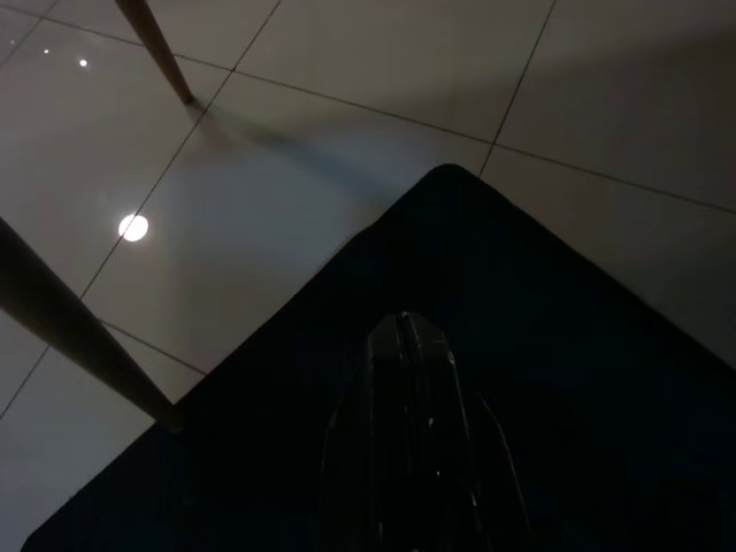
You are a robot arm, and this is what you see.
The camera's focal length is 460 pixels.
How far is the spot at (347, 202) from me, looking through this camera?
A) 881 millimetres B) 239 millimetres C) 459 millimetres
A) 881 millimetres

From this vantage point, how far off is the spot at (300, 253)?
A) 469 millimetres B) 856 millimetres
B) 856 millimetres

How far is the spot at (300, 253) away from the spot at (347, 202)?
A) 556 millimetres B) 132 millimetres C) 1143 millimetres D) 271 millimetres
B) 132 millimetres

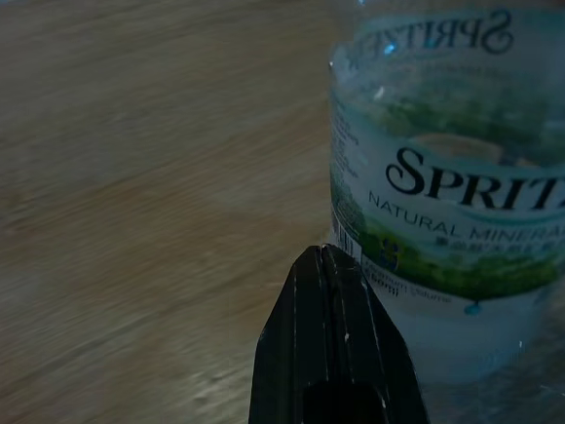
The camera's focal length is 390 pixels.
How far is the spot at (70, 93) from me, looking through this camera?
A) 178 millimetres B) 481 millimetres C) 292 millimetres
C) 292 millimetres

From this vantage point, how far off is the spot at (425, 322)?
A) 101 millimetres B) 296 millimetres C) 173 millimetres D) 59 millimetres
A) 101 millimetres

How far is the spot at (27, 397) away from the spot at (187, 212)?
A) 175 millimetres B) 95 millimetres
B) 95 millimetres

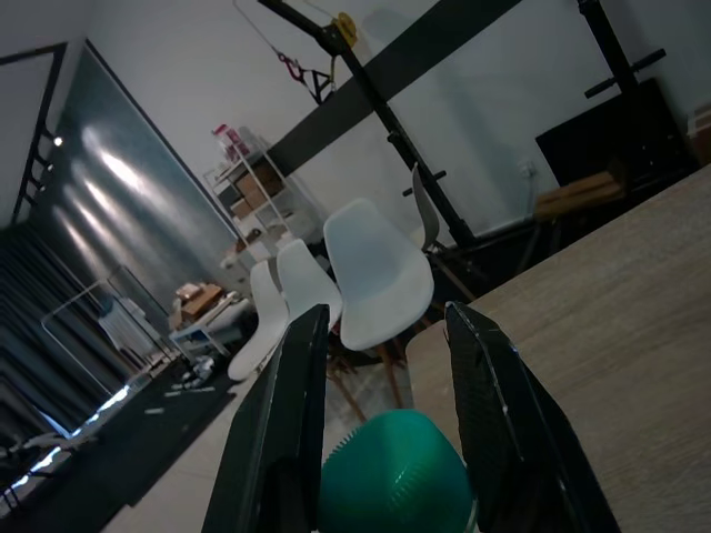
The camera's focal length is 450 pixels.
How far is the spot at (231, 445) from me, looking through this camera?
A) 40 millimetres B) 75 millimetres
B) 75 millimetres

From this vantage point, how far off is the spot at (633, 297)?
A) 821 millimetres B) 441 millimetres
B) 441 millimetres

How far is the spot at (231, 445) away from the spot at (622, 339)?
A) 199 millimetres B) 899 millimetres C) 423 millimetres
C) 423 millimetres

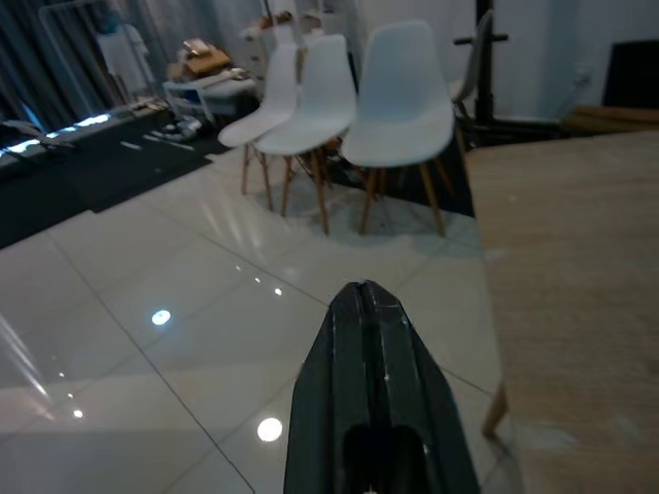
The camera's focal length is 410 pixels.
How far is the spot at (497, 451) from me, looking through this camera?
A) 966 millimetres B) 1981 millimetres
A) 966 millimetres

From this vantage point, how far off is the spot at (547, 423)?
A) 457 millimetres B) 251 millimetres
B) 251 millimetres

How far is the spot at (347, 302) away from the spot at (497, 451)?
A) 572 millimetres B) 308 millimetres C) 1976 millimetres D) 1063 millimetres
D) 1063 millimetres

